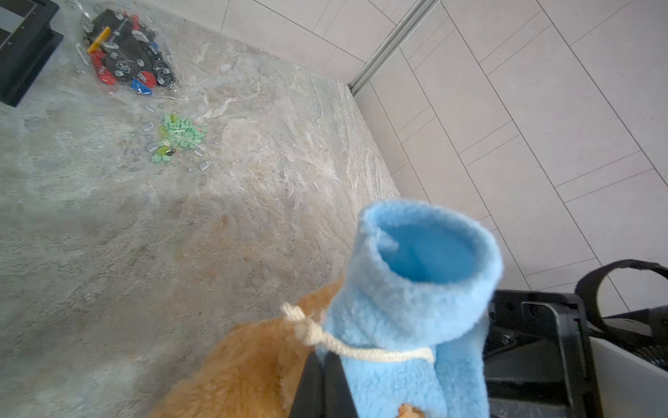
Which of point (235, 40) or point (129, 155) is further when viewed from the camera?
point (235, 40)

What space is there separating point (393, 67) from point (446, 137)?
27.6cm

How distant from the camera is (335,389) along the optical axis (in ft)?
0.220

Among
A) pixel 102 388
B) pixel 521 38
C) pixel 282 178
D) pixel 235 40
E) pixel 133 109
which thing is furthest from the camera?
pixel 521 38

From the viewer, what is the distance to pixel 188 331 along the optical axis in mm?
256

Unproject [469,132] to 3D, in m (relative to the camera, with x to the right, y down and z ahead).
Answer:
(0.363, -0.188, 0.683)

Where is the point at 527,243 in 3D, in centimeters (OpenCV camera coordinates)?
(48.0, 8.2, 62.0)

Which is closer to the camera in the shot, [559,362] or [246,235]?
[559,362]

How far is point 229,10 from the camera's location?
0.515m

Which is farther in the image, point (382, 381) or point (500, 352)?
point (500, 352)

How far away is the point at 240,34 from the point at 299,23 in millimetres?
147

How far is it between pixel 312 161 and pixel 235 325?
34.5cm

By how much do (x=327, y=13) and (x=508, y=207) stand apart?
64.3cm

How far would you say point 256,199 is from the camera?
39.5 cm

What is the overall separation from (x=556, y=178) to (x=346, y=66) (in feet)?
2.052

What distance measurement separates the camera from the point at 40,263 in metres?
0.205

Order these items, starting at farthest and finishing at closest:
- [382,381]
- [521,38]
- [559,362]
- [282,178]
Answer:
[521,38] > [282,178] > [559,362] > [382,381]

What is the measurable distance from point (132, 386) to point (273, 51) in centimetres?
67.2

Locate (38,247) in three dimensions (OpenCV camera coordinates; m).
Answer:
(-0.279, 0.033, 0.209)

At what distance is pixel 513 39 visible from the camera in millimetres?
612

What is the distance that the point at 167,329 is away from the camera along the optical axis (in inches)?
9.63

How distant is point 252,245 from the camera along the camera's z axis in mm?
354

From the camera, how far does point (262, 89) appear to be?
1.741 feet
